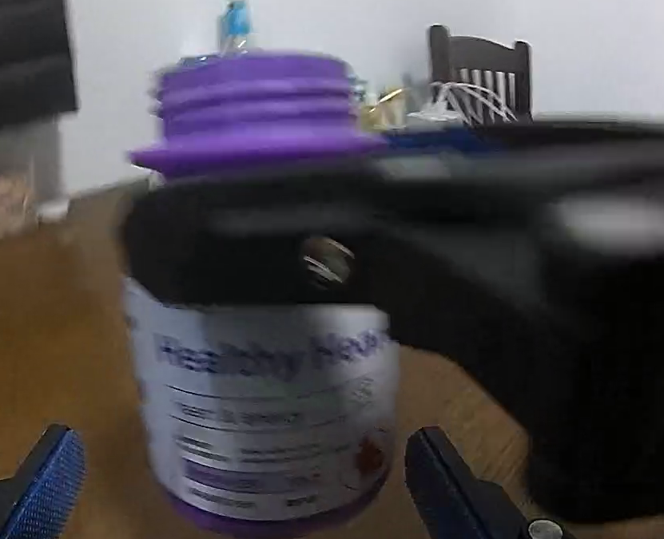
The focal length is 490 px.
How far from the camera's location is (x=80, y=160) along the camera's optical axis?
579 millimetres

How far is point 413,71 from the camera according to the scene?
0.997 metres

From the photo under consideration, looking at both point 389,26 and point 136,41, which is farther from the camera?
point 389,26

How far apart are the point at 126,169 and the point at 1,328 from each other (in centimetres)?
38.1

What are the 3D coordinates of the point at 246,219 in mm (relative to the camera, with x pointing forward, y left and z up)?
(61, 11, 6)

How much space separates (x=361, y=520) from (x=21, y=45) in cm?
47.6

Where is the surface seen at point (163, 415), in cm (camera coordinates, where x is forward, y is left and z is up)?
(9.1, 3.3, -2.9)

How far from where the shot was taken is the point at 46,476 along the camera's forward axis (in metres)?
0.081

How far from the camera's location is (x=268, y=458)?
0.284 feet

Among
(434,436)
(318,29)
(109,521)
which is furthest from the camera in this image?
(318,29)

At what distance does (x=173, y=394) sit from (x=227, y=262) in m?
0.037

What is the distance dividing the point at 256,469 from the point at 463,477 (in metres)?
0.043

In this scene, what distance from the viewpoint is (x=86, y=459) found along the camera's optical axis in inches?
8.23

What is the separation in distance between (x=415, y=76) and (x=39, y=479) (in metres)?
1.062

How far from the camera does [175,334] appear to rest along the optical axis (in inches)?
3.24

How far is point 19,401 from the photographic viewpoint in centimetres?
23.9

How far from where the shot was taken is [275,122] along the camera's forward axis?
0.266 feet

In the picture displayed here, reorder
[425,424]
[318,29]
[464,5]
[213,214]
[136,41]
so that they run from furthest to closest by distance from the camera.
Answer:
[464,5]
[318,29]
[136,41]
[425,424]
[213,214]

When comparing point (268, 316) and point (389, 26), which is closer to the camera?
point (268, 316)

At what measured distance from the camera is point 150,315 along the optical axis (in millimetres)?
84

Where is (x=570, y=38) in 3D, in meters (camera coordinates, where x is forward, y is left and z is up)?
(1.254, -0.751, 0.695)

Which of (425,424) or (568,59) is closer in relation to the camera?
(425,424)
